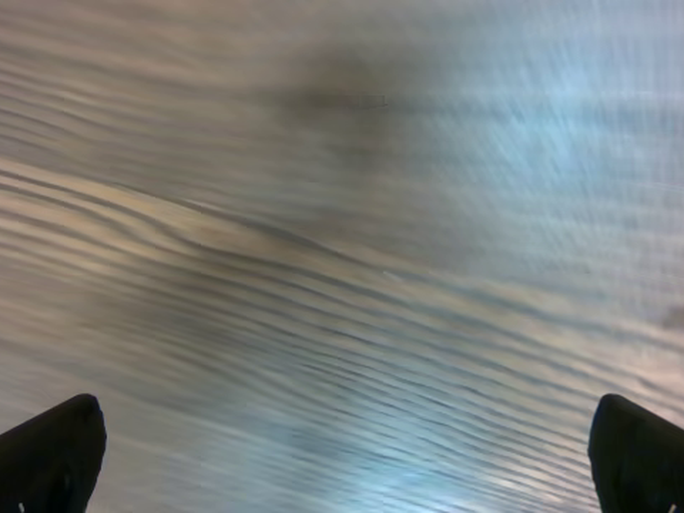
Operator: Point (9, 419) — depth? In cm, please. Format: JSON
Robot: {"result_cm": 18.9}
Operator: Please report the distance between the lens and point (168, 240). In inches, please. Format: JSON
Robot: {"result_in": 6.4}
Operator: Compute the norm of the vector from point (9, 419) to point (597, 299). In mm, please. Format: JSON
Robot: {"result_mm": 229}
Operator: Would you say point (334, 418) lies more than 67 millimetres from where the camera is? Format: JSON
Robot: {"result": true}
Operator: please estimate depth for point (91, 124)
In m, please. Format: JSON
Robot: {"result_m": 0.159}
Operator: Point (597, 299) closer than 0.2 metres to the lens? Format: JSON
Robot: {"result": true}
